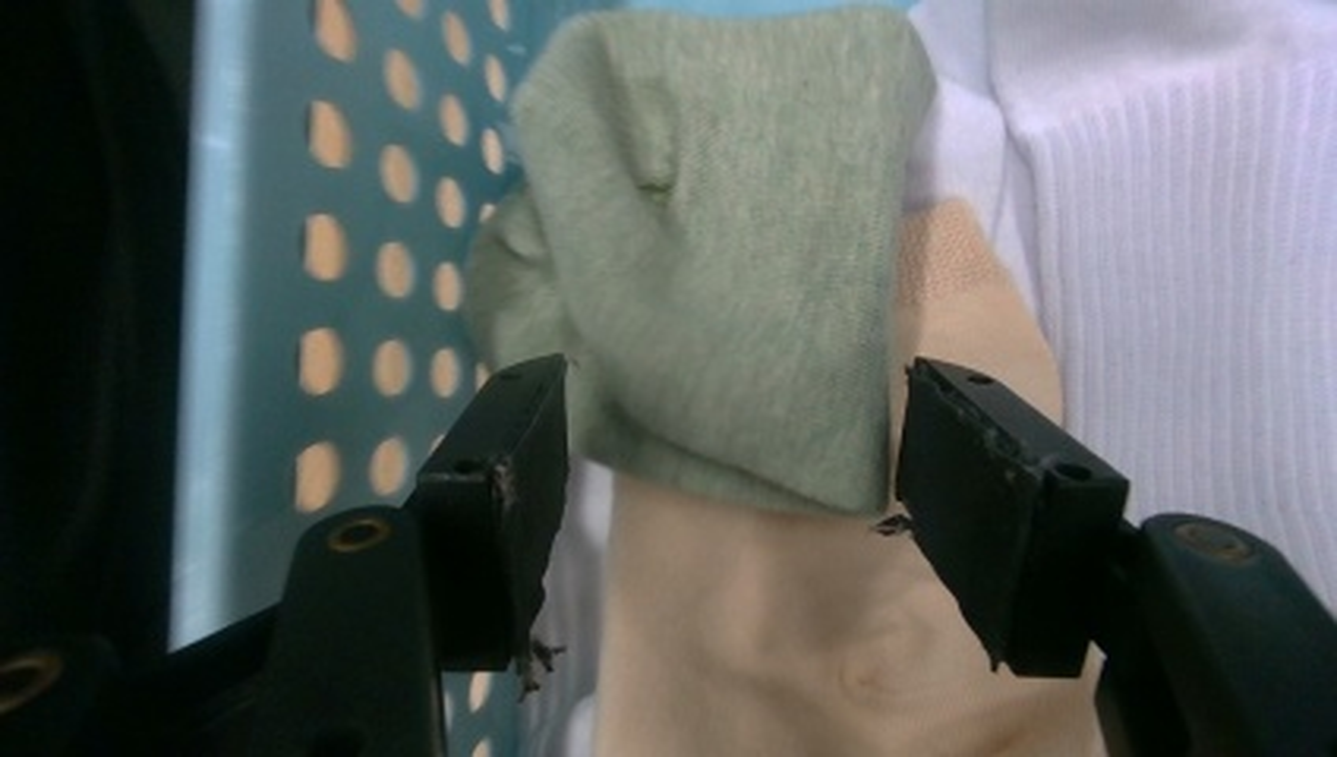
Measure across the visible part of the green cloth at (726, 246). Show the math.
Actual span ≈ 7.1 cm
Opposite edges: (493, 218), (890, 266)
Span in pixels = √((890 - 493)² + (266 - 218)²) = 400 px
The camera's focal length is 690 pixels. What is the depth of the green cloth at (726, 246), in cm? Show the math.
Depth = focal length × actual span / span in pixels = 690 × 7.1 / 400 = 12.2 cm
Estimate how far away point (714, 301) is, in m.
0.110
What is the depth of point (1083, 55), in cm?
13.4
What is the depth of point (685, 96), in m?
0.117
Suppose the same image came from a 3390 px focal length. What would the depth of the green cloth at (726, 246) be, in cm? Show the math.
Depth = focal length × actual span / span in pixels = 3390 × 7.1 / 400 = 60.2 cm
